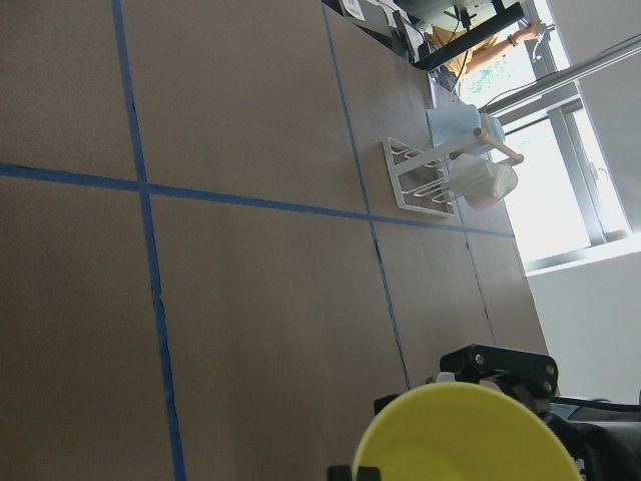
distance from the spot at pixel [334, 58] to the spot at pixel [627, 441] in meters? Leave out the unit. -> 0.702
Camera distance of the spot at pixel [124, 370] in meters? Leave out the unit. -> 0.370
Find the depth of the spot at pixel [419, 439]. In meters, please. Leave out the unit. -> 0.235
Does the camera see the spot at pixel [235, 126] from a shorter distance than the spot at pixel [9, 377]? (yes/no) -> no
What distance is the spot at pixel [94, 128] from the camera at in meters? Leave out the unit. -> 0.407
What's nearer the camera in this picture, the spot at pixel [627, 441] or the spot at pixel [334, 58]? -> spot at pixel [627, 441]
